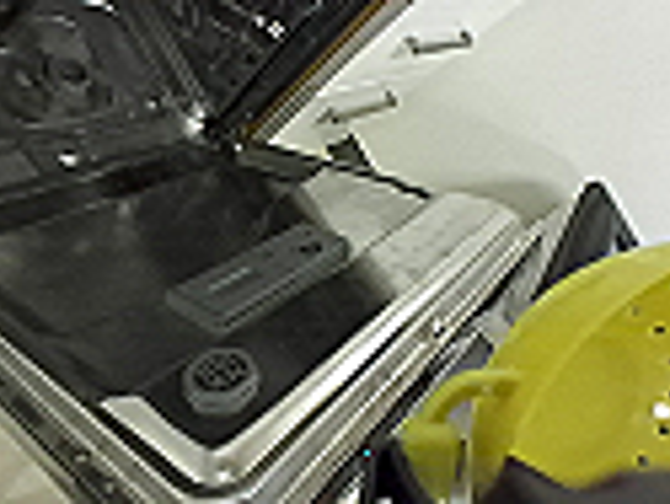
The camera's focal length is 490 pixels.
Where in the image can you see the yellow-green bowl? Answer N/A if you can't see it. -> [656, 361]
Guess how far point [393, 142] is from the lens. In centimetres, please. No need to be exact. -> 134
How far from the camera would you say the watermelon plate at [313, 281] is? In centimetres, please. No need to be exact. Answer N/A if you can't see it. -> N/A
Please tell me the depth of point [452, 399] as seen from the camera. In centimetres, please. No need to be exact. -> 13
